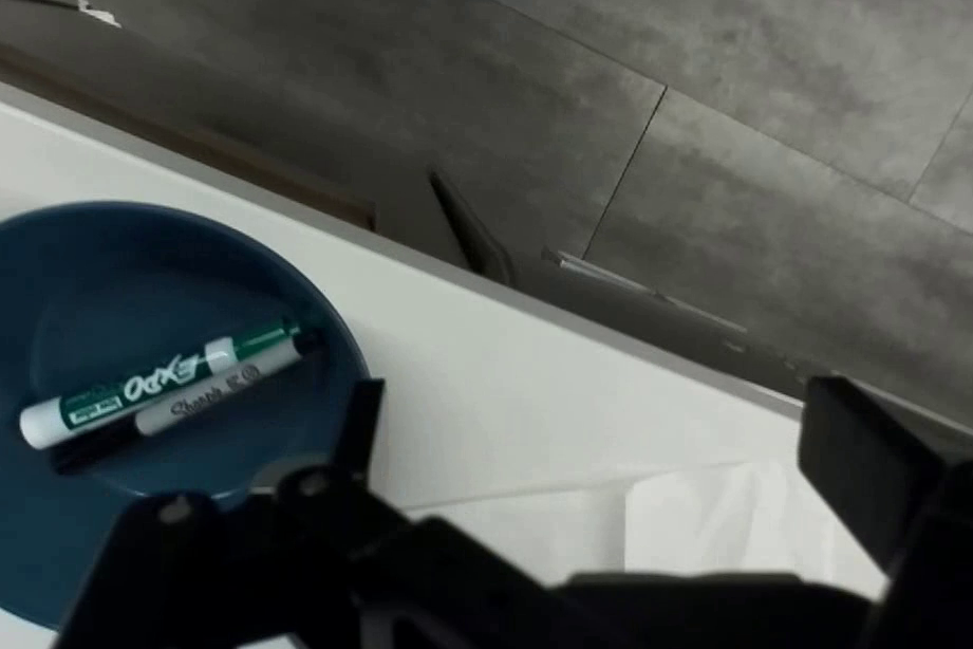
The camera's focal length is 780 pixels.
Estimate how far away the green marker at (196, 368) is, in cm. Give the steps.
Real size ~ 12.3 cm
Opposite edges: (21, 433), (298, 331)
Size in pixels = sqrt((298 - 21)**2 + (433 - 331)**2) = 295 px
Depth = focal length * real size / size in pixels = 780 * 12.3 / 295 = 32.5 cm
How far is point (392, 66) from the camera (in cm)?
118.6
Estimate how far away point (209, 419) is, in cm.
35.0
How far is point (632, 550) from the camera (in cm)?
39.0
